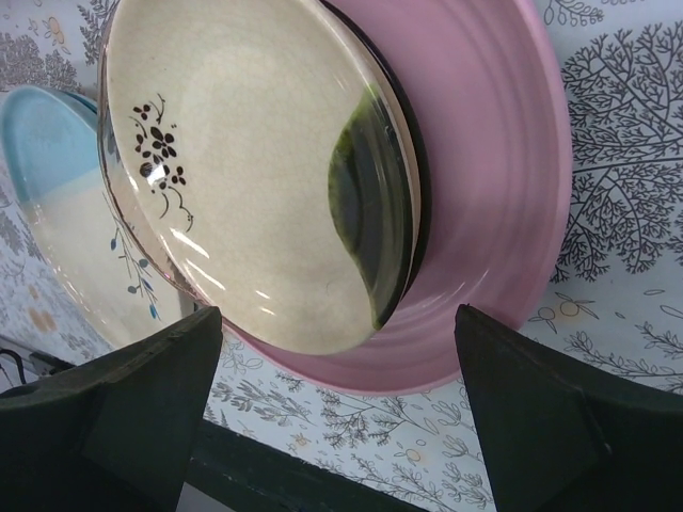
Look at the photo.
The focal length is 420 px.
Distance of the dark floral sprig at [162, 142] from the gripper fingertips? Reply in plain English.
I estimate 11.7 cm.

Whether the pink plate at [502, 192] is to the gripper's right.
Yes

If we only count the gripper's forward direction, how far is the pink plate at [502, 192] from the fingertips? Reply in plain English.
Roughly 3.0 cm ahead of the tips.

